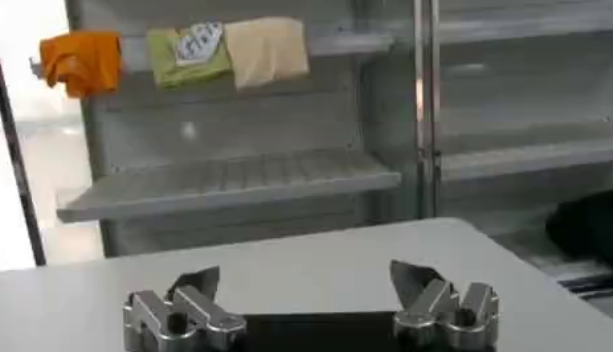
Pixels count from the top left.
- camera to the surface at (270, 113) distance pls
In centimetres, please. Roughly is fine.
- 149 cm
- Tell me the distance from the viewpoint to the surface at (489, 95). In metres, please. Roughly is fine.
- 1.56 m
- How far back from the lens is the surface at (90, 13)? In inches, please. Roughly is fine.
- 55 in
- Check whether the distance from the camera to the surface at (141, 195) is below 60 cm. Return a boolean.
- false
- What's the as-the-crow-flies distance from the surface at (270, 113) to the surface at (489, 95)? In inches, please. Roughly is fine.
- 30 in
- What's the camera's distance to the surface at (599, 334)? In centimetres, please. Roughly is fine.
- 36 cm
